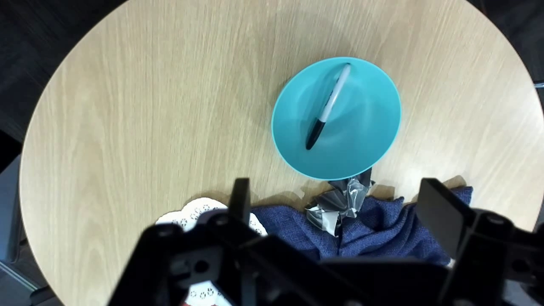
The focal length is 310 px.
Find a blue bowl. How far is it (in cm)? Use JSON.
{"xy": [355, 139], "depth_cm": 46.5}
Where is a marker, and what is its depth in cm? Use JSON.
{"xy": [320, 123], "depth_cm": 43.1}
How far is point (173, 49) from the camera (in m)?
0.409
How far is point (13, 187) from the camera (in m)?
0.739
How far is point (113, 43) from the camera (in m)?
0.401
